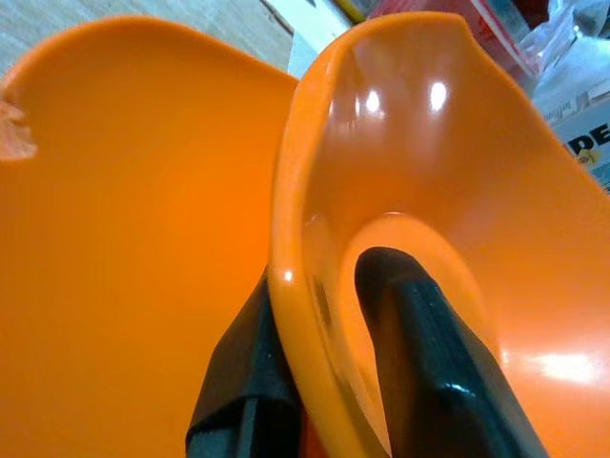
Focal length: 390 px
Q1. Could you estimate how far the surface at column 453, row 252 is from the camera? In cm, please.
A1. Roughly 17.8 cm.

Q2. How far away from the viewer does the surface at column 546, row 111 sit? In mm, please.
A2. Roughly 302 mm.

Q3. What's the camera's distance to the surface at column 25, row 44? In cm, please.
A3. Roughly 10.8 cm.

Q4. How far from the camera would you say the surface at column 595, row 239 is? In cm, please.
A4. Roughly 17.2 cm.

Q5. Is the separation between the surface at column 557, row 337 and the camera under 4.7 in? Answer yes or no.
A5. No.

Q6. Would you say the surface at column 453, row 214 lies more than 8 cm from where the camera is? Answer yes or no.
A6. Yes.

